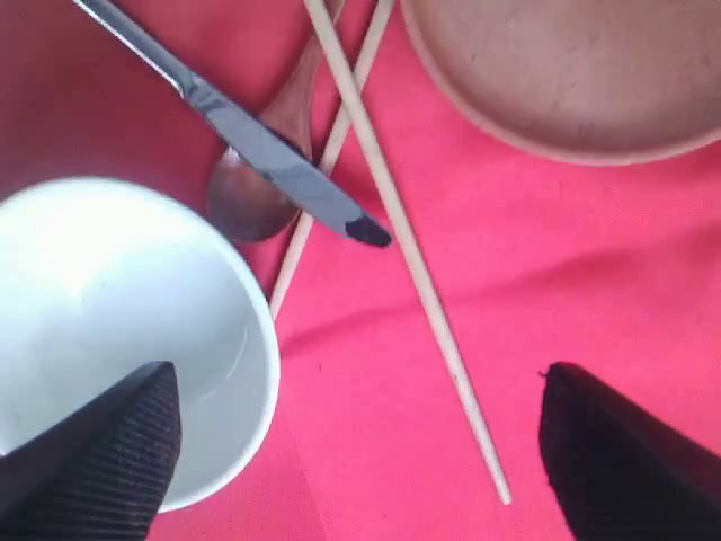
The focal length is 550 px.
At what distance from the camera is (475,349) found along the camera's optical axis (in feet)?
0.769

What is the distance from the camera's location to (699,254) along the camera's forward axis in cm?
20.8

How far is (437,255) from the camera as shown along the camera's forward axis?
230 mm

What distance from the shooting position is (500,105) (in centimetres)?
21.2

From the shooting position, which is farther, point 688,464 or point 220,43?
point 220,43

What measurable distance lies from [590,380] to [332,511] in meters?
0.191

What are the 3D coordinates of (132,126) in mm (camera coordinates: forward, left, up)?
(240, 97, 52)

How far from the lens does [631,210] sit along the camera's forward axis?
8.39 inches

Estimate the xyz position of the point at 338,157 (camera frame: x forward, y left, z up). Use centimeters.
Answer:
(22.9, 0.8, 3.8)

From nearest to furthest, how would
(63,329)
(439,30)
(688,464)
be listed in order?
(688,464) → (439,30) → (63,329)

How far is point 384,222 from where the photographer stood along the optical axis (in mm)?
231

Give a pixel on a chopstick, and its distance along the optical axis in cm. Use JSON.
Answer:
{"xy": [408, 246], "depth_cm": 22.9}

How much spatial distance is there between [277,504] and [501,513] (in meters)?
0.103

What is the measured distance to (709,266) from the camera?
208mm

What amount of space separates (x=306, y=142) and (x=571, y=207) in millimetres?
109

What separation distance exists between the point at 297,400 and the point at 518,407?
0.097 meters

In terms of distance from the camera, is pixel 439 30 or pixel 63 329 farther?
pixel 63 329

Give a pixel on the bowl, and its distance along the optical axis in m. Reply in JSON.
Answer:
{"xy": [101, 316], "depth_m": 0.244}

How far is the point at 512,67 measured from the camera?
0.213 metres
